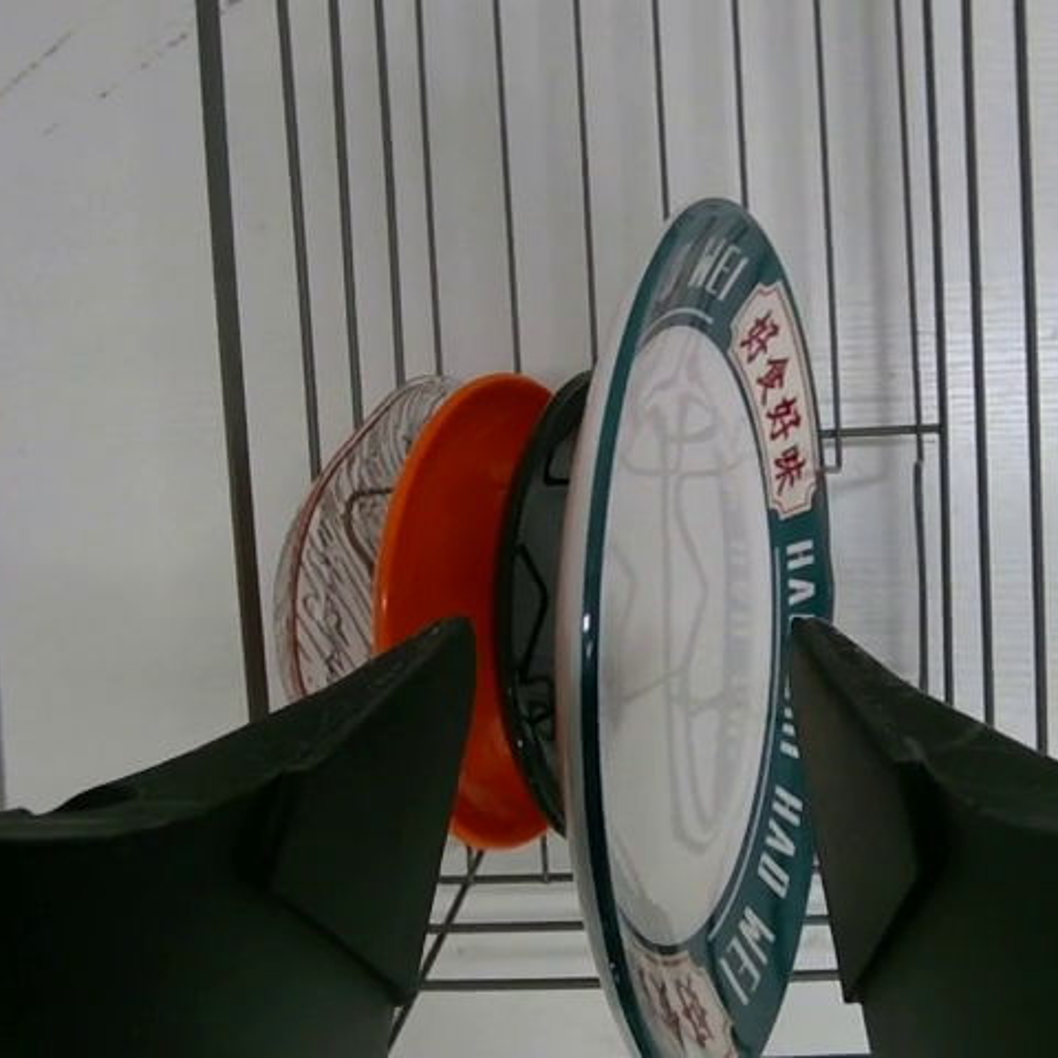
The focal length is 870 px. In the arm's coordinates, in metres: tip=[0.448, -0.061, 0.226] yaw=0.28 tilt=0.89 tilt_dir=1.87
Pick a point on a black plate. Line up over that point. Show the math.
Black plate: pixel (527, 574)
Going straight down, the gripper lands at: (658, 582)
Error right in the picture ≈ -0.030 m
Error up in the picture ≈ 0.009 m
Picture right, in the arm's axes = (cos(yaw), sin(yaw)) = (cos(0.28), sin(0.28)) = (0.961, 0.276)
Picture up, in the arm's axes = (-sin(yaw), cos(yaw)) = (-0.276, 0.961)
Move = error right × picture right + error up × picture up = -0.030 × (0.961, 0.276) + 0.009 × (-0.276, 0.961) = (-0.031, 0.000) m
Target = tip + move = (0.448, -0.061) + (-0.031, 0.000) = (0.417, -0.061) m
Length of the move = √((-0.031)² + 0.000²) = 0.031 m
Already lined up (within 0.02 m)? 0.031 ≥ 0.02, so no
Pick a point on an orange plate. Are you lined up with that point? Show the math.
Orange plate: pixel (435, 574)
Going straight down, the gripper lands at: (658, 582)
Error right in the picture ≈ -0.056 m
Error up in the picture ≈ 0.009 m
Picture right, in the arm's axes = (cos(yaw), sin(yaw)) = (cos(0.28), sin(0.28)) = (0.961, 0.276)
Picture up, in the arm's axes = (-sin(yaw), cos(yaw)) = (-0.276, 0.961)
Move = error right × picture right + error up × picture up = -0.056 × (0.961, 0.276) + 0.009 × (-0.276, 0.961) = (-0.056, -0.007) m
Target = tip + move = (0.448, -0.061) + (-0.056, -0.007) = (0.392, -0.068) m
Length of the move = √((-0.056)² + (-0.007)²) = 0.056 m
Lined up (within 0.02 m)? 0.056 ≥ 0.02, so no
